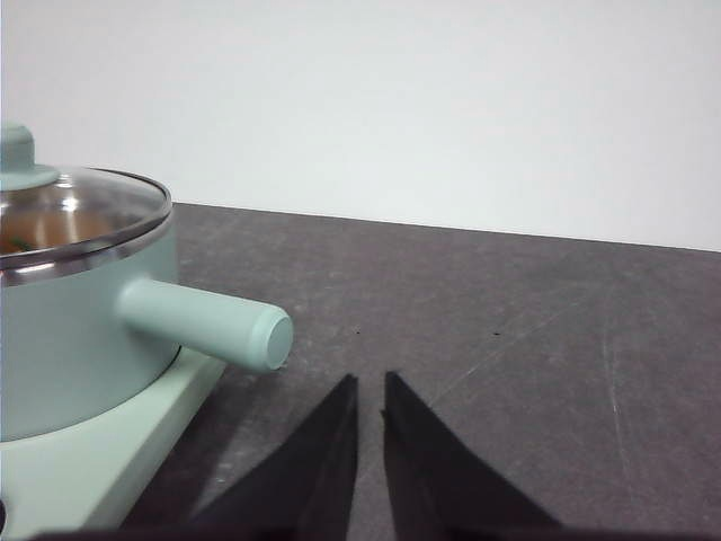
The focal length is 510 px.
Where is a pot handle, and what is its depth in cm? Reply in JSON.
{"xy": [246, 333], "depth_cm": 22.6}
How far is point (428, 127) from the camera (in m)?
0.696
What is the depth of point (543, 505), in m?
0.294
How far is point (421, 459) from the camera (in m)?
0.082
